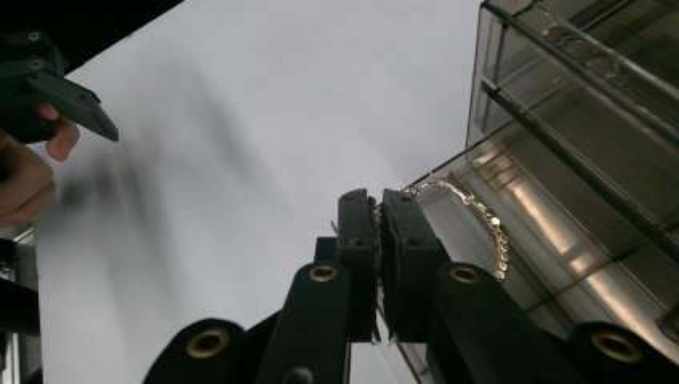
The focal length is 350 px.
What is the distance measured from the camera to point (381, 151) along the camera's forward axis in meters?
0.220

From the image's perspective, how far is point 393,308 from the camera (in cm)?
7.8

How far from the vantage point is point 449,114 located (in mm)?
217

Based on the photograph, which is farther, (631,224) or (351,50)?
(351,50)

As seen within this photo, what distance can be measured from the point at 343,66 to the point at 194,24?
6.90 inches

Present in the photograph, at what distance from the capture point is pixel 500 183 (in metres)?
0.189

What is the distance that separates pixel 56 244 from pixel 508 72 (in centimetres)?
32.4

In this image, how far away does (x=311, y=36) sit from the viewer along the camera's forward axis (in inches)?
11.05

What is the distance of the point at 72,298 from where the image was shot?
0.242 m

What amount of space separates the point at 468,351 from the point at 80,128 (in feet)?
1.240

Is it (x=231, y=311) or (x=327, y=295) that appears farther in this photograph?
(x=231, y=311)

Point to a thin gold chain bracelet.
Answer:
[486,212]

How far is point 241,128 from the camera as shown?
261 mm

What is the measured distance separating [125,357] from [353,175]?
7.08 inches

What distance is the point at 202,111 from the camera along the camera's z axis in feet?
0.923

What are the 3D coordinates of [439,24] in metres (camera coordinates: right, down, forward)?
(0.072, -0.120, 0.248)

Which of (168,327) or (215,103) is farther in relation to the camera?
(215,103)

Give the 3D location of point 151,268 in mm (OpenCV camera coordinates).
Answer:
(-127, 51, 234)
